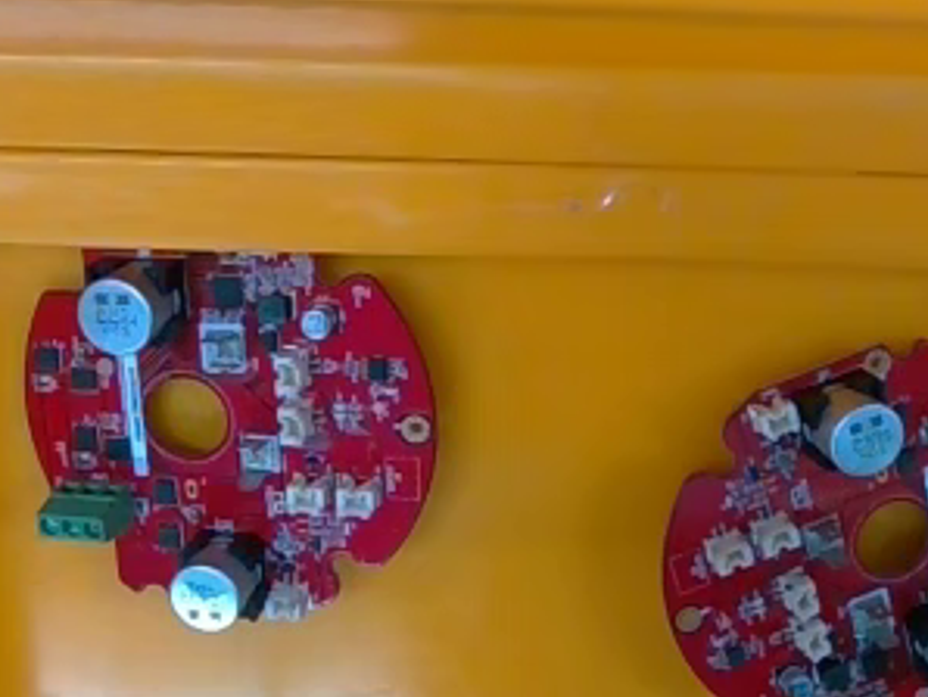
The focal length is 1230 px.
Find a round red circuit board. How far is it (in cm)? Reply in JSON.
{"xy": [337, 430], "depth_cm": 25.8}
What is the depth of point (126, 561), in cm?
27.4
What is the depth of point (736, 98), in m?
0.186
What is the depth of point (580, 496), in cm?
27.7
